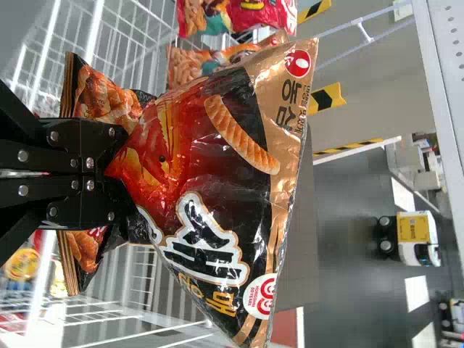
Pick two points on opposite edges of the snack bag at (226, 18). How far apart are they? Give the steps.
Actual span ≈ 21.1 cm
Endpoints: (177, 18), (296, 18)
Span in pixels = 296 - 177 = 119 px
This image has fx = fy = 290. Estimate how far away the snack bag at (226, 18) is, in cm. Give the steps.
Depth = focal length · actual span / span in pixels = 290 · 21.1 / 119 = 51.4 cm
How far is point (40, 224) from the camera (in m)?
0.120
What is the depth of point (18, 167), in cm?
10.1
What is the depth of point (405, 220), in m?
3.999
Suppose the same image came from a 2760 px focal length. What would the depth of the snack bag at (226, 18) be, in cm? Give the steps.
Depth = focal length · actual span / span in pixels = 2760 · 21.1 / 119 = 489.4 cm
